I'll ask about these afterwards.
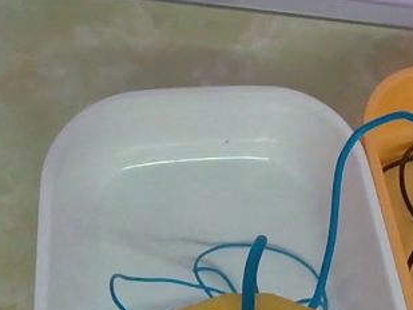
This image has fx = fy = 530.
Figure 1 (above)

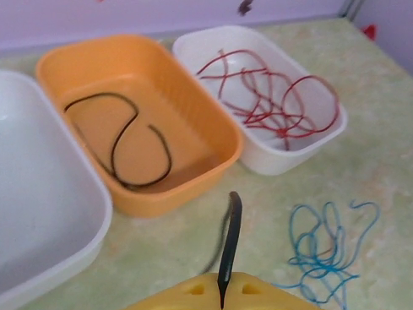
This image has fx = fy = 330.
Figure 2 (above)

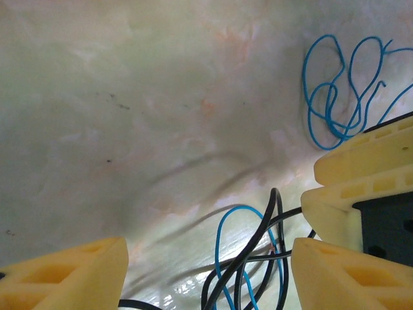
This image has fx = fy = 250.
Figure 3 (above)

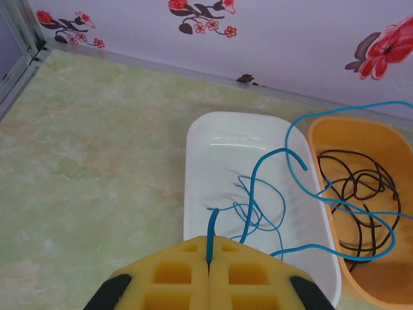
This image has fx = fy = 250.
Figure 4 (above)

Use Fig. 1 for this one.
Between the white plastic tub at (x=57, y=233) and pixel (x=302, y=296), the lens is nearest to the white plastic tub at (x=57, y=233).
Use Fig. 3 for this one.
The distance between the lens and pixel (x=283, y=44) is eighteen centimetres.
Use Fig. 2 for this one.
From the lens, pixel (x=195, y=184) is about thirty-three centimetres away.
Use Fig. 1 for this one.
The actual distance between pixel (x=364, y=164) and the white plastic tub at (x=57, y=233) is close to sixteen centimetres.
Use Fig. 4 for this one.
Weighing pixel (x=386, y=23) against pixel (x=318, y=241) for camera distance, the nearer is pixel (x=318, y=241).
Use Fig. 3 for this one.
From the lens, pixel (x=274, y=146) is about seventeen centimetres away.
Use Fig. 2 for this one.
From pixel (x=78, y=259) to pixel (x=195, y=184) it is twelve centimetres.
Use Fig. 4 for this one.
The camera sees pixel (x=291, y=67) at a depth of forty-six centimetres.
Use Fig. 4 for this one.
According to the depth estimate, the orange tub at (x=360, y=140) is forty centimetres from the camera.
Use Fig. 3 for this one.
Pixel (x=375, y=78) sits twenty-two centimetres from the camera.
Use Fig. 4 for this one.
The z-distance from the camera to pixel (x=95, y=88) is forty-one centimetres.
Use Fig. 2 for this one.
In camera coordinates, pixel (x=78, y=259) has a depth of twenty-six centimetres.
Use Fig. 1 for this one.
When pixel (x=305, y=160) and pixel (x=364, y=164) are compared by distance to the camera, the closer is pixel (x=364, y=164).
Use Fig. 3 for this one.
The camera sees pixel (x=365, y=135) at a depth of fifteen centimetres.
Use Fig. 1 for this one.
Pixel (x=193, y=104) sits twenty-nine centimetres from the camera.
